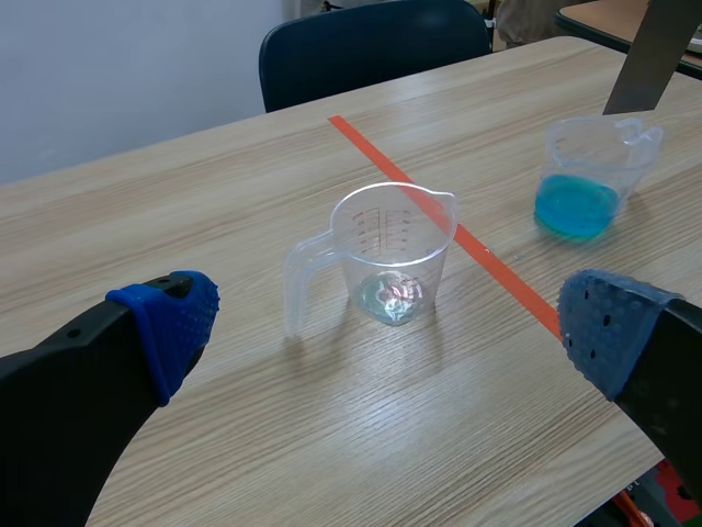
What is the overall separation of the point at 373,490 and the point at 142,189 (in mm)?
437

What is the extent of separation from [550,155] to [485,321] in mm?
171

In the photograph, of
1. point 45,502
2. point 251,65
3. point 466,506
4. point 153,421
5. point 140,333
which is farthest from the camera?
point 251,65

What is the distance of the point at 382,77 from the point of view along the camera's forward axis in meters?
0.764

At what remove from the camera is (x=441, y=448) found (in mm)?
298

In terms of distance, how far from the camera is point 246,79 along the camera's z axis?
129.5 cm

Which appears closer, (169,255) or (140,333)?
(140,333)

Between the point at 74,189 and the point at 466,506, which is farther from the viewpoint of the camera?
the point at 74,189

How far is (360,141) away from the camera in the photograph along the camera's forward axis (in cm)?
57.2

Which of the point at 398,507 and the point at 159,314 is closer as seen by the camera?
the point at 159,314

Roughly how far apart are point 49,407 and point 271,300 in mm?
331

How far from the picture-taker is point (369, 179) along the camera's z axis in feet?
1.684

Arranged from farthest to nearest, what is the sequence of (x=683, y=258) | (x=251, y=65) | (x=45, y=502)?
(x=251, y=65) > (x=683, y=258) > (x=45, y=502)

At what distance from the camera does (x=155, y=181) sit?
1.744 feet

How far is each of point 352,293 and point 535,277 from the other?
0.172 m

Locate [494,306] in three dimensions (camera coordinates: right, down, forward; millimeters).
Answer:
(123, 30, 377)

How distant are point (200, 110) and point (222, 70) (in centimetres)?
13.8

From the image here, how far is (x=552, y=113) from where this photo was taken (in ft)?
1.973

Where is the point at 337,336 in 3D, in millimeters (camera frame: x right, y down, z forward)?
(-14, 54, 365)

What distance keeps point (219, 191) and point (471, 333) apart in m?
0.333

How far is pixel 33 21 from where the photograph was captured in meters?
0.732

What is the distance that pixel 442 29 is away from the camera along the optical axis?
0.760m

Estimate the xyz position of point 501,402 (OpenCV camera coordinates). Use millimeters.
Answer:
(109, 96, 319)
